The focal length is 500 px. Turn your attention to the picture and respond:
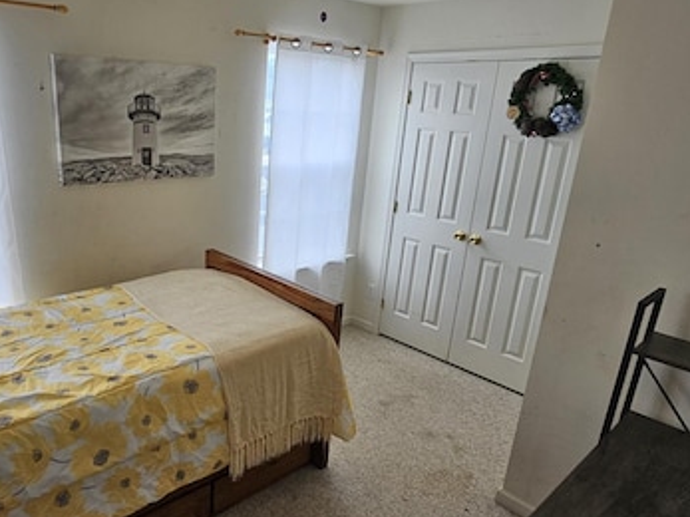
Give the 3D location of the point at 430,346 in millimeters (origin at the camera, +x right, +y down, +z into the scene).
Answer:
(558, 638, 3813)

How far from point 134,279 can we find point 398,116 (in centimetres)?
218

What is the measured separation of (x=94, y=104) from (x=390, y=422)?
2.35 meters

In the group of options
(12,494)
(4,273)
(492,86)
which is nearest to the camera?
(12,494)

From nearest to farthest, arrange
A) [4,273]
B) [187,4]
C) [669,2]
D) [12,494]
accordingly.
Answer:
[12,494]
[669,2]
[4,273]
[187,4]

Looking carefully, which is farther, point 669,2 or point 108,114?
point 108,114

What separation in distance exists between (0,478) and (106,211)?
1.57m

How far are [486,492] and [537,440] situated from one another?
0.41m

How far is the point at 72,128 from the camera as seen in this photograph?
229 cm

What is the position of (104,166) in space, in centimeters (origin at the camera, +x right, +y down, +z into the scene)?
(-128, -49, 247)

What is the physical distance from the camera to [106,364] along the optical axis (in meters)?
1.73

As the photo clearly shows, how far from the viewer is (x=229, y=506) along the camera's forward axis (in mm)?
2099

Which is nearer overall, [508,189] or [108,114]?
[108,114]

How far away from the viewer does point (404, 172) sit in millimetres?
3755

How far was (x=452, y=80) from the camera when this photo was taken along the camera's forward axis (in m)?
3.44

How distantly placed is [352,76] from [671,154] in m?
2.24

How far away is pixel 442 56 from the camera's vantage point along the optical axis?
136 inches

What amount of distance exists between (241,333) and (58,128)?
1354 mm

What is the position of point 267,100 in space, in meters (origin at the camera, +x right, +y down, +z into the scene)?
(-0.53, -1.01, 3.18)

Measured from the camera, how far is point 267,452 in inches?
82.3

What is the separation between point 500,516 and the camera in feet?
7.80

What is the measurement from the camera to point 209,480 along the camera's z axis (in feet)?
6.44

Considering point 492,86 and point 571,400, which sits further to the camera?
point 492,86
